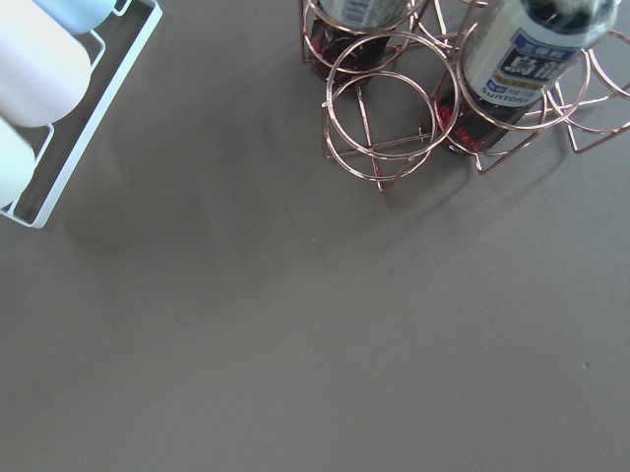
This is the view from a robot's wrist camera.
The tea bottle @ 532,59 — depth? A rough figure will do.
Roughly 25 cm from the viewpoint.
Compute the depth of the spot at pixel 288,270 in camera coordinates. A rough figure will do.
About 40 cm.
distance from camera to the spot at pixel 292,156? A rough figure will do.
About 41 cm.
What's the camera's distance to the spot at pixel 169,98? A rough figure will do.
I'd estimate 42 cm.
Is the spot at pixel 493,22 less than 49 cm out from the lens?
yes
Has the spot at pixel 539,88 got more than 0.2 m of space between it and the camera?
yes
